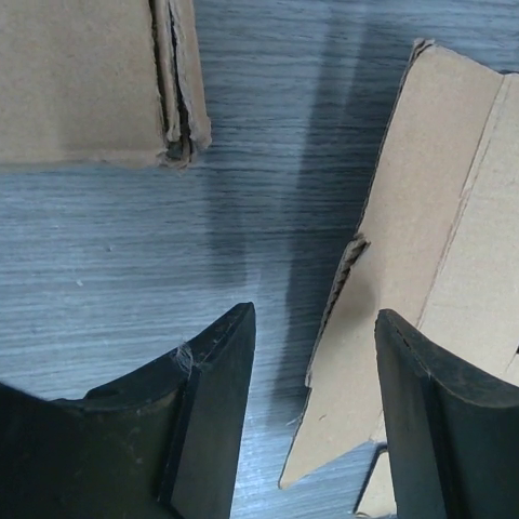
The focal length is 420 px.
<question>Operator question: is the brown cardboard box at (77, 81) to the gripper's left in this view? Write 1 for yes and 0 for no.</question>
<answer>1</answer>
